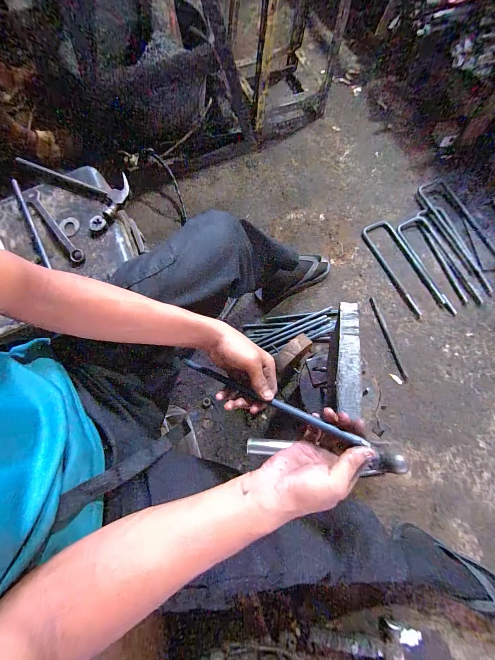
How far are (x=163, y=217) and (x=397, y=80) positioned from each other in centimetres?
111.3

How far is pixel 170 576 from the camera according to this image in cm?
26.4

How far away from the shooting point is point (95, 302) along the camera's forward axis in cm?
35.0

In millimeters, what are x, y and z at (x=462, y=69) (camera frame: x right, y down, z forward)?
(741, -901, 957)

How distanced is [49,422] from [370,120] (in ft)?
5.027

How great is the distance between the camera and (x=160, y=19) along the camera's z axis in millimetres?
1076

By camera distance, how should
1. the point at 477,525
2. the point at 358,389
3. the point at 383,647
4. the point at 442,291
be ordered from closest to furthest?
the point at 358,389 < the point at 383,647 < the point at 477,525 < the point at 442,291

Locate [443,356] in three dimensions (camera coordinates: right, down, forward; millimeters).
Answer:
(627, 86, 886)

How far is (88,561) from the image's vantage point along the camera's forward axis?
26.0 cm

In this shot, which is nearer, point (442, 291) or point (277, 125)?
point (442, 291)

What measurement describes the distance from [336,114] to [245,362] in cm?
133.2

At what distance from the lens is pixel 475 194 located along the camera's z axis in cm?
98.4

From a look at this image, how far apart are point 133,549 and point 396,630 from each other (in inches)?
31.96

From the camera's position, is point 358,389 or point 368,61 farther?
point 368,61

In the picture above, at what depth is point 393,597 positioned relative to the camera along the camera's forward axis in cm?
73.1

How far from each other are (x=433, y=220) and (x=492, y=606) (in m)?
1.111

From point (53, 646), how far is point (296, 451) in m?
0.263

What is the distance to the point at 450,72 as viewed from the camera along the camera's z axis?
989 millimetres

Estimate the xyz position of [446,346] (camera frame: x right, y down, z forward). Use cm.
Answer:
(64.2, 5.4, 89.3)

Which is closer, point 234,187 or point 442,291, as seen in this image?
point 442,291

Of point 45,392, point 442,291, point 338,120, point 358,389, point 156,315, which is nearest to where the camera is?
point 45,392

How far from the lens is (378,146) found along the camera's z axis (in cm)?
114.1

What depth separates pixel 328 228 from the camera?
3.392 feet
